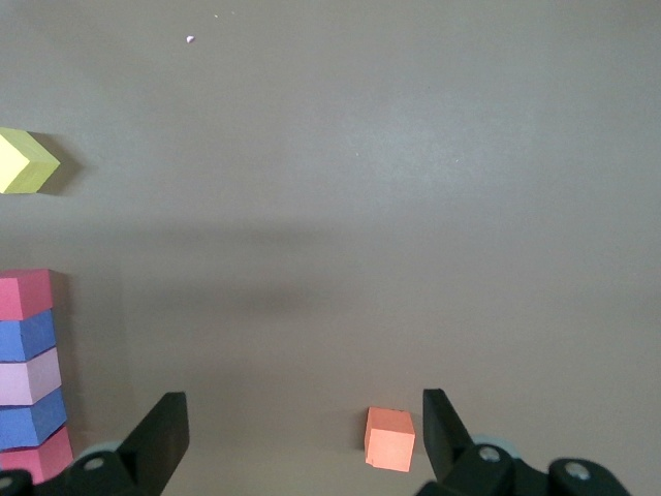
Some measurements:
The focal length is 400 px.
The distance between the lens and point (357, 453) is 24.4 in.
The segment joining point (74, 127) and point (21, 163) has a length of 3.4 in.
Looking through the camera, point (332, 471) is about 24.6 in away.
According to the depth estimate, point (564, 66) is 20.5 in from the camera.
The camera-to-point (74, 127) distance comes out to 21.8 in.
